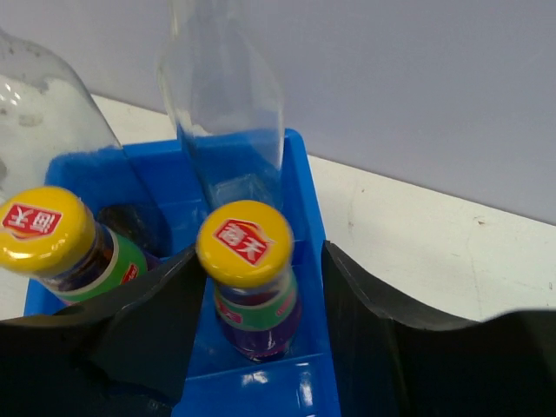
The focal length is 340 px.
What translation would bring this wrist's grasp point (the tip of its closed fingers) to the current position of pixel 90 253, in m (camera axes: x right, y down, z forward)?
(-0.066, -0.001, -0.019)

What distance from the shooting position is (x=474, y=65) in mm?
239

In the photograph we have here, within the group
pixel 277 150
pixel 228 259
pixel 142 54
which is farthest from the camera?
pixel 142 54

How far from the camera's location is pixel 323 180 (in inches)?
14.22

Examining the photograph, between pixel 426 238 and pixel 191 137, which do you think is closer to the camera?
pixel 191 137

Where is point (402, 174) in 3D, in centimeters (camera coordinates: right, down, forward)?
(13.0, -4.1, 35.6)

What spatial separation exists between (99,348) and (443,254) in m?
0.33

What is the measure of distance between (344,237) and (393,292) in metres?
0.24

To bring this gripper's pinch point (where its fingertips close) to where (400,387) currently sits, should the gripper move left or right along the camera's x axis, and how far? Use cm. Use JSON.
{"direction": "right", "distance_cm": 2.8}

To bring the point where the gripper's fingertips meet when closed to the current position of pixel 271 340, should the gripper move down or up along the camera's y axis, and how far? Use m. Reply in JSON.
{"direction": "down", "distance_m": 0.046}

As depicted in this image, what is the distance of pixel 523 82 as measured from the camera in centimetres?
23.9

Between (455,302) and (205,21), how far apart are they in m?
0.30

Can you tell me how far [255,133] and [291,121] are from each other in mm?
175

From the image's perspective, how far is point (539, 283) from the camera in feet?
1.04

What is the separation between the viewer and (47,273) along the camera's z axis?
120 mm

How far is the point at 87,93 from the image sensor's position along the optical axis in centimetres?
17.4

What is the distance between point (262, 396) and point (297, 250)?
4.59 inches

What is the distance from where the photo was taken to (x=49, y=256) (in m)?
0.12

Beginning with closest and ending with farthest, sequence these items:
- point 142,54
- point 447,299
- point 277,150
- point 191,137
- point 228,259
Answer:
1. point 228,259
2. point 191,137
3. point 277,150
4. point 447,299
5. point 142,54

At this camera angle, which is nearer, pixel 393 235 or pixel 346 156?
pixel 393 235

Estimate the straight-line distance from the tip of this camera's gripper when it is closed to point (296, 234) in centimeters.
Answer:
12.6

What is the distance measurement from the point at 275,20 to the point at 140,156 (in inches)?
5.89

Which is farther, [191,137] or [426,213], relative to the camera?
[426,213]

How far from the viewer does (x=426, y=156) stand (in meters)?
0.33

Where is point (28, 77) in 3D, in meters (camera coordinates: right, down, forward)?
(-0.101, -0.055, 0.136)

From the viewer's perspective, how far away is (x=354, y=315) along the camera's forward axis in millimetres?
90

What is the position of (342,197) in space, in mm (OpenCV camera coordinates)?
(66, -17, 352)
